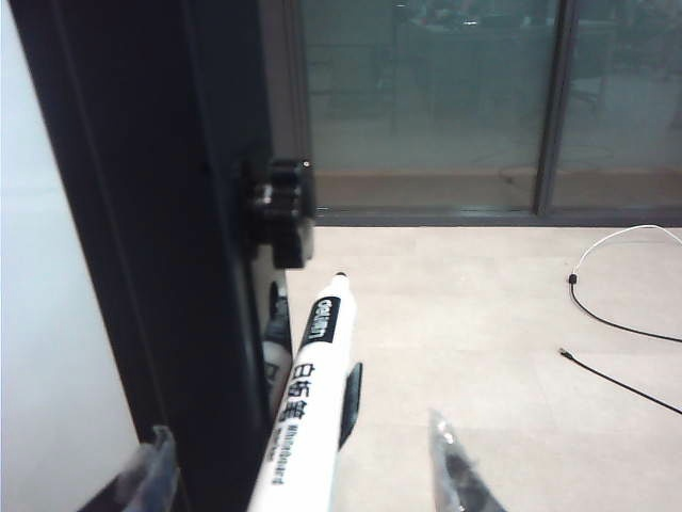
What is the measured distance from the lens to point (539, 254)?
6.734 feet

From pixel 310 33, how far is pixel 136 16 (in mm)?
2052

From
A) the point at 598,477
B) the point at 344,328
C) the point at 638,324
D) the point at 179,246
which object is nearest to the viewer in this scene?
the point at 179,246

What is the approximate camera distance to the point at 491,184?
221.9 cm

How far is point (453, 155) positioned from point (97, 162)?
218.4 centimetres

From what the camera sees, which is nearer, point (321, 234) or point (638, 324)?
point (638, 324)

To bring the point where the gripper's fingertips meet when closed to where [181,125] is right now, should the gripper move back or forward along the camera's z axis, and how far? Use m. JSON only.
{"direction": "back", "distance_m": 0.023}

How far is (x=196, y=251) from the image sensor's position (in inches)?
3.26

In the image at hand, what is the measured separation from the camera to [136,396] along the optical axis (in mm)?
109

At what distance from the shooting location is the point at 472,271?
6.297ft

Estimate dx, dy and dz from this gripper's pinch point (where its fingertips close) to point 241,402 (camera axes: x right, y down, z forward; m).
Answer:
(-0.013, -0.007, 0.003)

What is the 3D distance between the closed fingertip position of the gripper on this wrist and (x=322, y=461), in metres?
0.006

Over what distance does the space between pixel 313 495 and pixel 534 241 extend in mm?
2239

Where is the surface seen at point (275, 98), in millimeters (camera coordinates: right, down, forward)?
(-296, -644, 2007)

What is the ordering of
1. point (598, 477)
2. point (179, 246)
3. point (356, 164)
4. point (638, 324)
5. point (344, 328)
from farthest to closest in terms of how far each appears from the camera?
point (356, 164), point (638, 324), point (598, 477), point (344, 328), point (179, 246)

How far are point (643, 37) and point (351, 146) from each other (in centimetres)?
124.1

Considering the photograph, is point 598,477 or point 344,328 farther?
point 598,477

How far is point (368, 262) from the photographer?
6.526 ft

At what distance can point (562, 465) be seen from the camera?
1.094 m

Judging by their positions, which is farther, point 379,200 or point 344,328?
point 379,200

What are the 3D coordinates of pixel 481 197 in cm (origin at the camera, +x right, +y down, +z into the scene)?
(62.3, -26.3, 225.2)

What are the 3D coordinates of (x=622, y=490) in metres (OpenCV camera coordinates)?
(0.589, 0.503, 1.036)

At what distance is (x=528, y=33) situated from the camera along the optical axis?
76.01 inches

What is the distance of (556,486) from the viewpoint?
1045 mm

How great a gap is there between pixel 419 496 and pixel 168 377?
107.0cm

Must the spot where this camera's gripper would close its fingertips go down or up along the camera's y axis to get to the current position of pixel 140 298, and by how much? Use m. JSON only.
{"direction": "up", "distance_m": 0.029}

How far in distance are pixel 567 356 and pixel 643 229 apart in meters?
1.177
